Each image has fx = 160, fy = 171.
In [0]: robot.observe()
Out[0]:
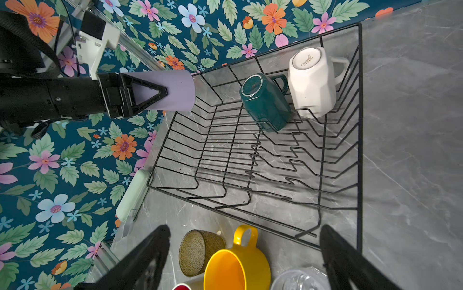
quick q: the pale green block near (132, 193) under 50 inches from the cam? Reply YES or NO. YES
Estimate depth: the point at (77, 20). Its depth is about 22.2 inches.
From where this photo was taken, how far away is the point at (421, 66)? The camera is 11.7 inches from the point at (421, 66).
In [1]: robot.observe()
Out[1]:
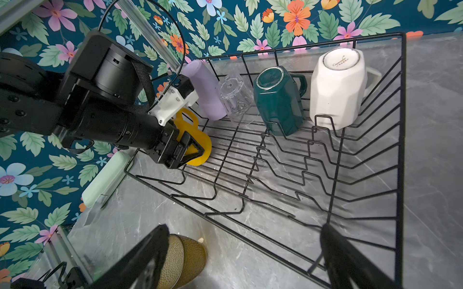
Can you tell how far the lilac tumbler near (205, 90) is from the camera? About 14.8 inches.
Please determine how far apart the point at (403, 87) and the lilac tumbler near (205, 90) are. Around 13.3 inches, point to point.
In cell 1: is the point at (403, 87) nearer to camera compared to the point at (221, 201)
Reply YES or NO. YES
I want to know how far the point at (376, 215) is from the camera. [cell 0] I'd say 10.1 inches.
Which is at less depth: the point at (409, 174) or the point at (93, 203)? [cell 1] The point at (409, 174), by the look of it.
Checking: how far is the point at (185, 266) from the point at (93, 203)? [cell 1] Roughly 16.8 inches.
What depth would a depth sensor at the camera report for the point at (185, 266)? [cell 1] 9.7 inches or so.
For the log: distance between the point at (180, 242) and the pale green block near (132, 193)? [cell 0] Best guess: 10.9 inches.
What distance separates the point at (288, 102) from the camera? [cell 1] Estimated at 10.7 inches.
